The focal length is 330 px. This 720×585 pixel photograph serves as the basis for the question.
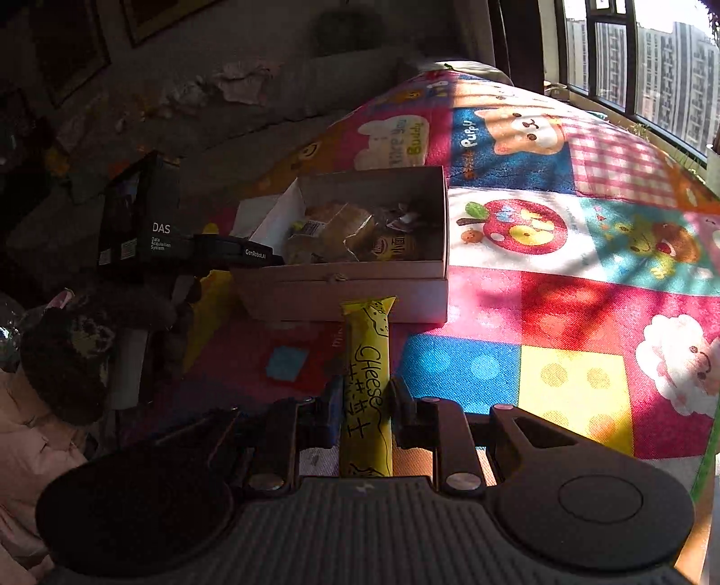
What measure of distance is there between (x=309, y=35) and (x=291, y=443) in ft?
5.798

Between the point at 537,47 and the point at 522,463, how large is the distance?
158.9 cm

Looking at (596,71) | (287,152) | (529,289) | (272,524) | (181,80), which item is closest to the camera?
(272,524)

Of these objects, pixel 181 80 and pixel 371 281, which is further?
pixel 181 80

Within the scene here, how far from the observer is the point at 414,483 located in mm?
57

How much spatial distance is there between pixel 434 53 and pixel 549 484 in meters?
1.555

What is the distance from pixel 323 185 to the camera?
1.382 feet

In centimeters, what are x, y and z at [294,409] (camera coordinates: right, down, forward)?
(-1.9, 2.9, 8.8)

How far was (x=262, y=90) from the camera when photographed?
4.108ft

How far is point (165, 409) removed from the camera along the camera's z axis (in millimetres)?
270

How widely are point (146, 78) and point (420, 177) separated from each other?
1957mm

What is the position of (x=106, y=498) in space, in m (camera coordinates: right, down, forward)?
(-0.048, 0.036, 0.040)

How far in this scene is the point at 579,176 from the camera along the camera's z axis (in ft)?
1.346

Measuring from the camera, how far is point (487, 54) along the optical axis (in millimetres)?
919

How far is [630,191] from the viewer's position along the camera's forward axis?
1.236ft

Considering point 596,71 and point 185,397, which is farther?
point 596,71

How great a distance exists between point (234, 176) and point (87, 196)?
143.3 centimetres

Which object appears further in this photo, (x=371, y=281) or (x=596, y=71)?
(x=596, y=71)

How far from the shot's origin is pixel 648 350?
0.724 feet

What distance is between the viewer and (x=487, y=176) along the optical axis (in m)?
0.460

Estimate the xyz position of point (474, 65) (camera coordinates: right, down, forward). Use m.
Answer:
(0.330, -0.723, 0.786)

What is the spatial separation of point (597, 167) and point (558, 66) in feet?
12.621

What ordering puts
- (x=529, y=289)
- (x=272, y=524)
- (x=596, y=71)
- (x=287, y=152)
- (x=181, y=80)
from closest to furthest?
(x=272, y=524), (x=529, y=289), (x=287, y=152), (x=181, y=80), (x=596, y=71)
